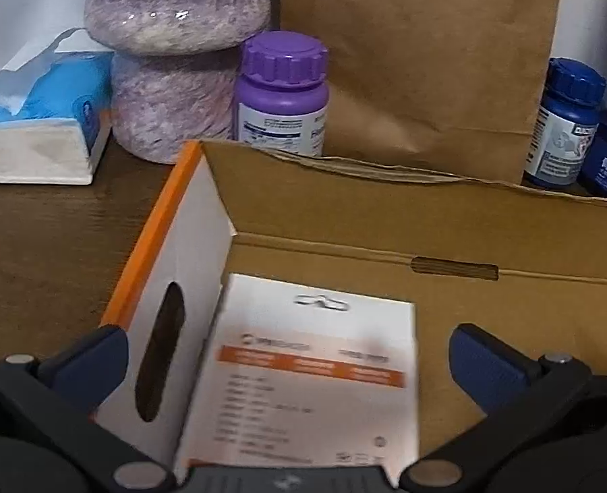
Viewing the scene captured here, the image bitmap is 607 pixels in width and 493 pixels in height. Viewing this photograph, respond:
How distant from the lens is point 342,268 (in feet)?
0.96

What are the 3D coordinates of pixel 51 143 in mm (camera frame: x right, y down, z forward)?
(-170, -67, 304)

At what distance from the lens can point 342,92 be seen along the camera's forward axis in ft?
1.16

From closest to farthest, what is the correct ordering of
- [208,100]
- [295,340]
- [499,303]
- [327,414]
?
1. [327,414]
2. [295,340]
3. [499,303]
4. [208,100]

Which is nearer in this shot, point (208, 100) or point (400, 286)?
point (400, 286)

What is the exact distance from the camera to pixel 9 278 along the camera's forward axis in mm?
262

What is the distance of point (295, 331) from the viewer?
0.23m

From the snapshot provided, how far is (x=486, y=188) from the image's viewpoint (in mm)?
265

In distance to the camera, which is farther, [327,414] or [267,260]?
[267,260]

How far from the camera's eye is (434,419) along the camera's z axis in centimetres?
22.6

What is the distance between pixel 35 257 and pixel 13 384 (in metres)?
0.23

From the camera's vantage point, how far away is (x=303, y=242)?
30.1 cm

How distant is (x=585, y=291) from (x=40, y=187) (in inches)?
15.11

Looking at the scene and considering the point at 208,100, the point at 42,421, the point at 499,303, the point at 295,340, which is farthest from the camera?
the point at 208,100

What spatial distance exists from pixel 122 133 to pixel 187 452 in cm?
25.5

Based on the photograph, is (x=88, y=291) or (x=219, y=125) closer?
(x=88, y=291)

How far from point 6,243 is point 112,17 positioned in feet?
0.52

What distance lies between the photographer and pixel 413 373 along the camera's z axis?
0.718 ft

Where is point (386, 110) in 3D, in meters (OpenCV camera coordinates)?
(0.060, -0.097, 0.350)

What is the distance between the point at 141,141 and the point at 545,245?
0.929ft

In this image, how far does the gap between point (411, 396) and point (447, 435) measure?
34 millimetres

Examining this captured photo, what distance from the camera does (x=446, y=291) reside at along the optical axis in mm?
289

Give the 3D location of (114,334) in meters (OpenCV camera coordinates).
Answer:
(-0.050, 0.024, 0.127)
